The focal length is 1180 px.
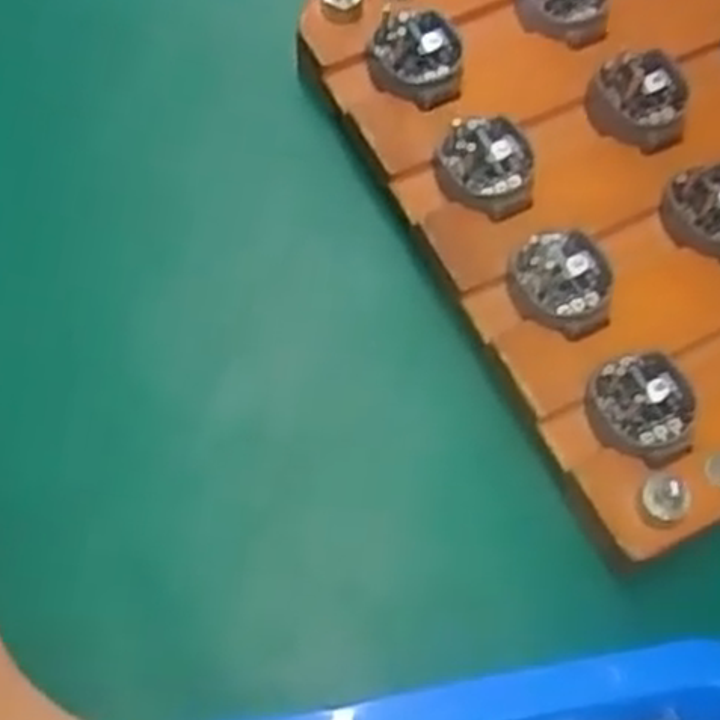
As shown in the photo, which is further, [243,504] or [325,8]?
[325,8]

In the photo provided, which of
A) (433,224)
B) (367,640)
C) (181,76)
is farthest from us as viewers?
(181,76)

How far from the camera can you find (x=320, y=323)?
31.2cm

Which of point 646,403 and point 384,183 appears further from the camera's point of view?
point 384,183

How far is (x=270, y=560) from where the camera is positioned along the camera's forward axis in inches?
11.38

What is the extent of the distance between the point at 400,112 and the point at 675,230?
83 millimetres

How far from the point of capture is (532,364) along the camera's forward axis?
0.980ft

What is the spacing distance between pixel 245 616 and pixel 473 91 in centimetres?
16.1

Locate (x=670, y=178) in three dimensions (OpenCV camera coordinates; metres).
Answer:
(0.087, -0.050, 0.326)

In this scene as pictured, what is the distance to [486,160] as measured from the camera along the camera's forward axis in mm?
320

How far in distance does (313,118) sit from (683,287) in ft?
0.377

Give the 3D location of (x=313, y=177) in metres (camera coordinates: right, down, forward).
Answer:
(-0.013, -0.051, 0.335)

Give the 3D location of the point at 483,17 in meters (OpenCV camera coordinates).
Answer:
(0.037, -0.101, 0.350)

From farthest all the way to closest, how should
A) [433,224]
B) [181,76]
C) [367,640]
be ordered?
1. [181,76]
2. [433,224]
3. [367,640]

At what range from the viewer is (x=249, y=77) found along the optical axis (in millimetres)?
346

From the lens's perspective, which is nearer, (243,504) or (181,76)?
(243,504)

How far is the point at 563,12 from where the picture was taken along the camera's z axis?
346 mm

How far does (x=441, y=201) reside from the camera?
1.047 feet

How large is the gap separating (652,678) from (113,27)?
9.53 inches

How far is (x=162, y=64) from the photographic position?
352 millimetres

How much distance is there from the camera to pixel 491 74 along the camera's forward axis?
0.341 m

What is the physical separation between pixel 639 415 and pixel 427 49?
0.121 metres
